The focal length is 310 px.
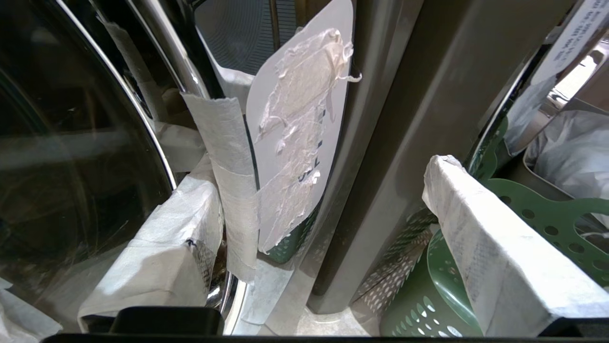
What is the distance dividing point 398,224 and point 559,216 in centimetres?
27.3

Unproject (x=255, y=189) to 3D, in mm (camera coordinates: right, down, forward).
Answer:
(-19, 5, 123)

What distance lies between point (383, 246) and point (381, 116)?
9.44 inches

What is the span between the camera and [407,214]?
0.379m

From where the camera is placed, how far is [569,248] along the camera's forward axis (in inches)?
18.59

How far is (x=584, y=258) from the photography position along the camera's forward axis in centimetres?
46.1

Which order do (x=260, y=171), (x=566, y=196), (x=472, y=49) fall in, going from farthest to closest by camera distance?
1. (x=566, y=196)
2. (x=472, y=49)
3. (x=260, y=171)

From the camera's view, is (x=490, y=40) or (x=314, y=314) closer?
(x=490, y=40)

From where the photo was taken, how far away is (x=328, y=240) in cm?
36.4

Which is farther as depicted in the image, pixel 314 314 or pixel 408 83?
pixel 314 314

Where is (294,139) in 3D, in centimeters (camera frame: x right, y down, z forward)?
(-0.4, -1.6, 13.3)

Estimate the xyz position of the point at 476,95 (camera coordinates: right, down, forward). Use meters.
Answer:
(0.144, -0.068, 0.255)

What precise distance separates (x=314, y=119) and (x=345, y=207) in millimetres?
187

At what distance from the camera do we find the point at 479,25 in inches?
7.49

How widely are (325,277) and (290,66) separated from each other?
1.212 feet

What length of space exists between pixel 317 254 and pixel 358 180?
13.7 cm

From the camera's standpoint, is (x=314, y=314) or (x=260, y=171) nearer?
(x=260, y=171)

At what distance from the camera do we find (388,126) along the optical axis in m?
0.236

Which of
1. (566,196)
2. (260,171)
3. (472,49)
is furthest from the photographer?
(566,196)

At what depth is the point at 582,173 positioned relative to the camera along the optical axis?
515mm

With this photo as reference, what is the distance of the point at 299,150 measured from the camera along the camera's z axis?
0.141 m

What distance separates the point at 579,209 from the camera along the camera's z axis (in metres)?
0.439

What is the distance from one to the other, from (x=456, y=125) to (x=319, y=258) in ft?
0.730
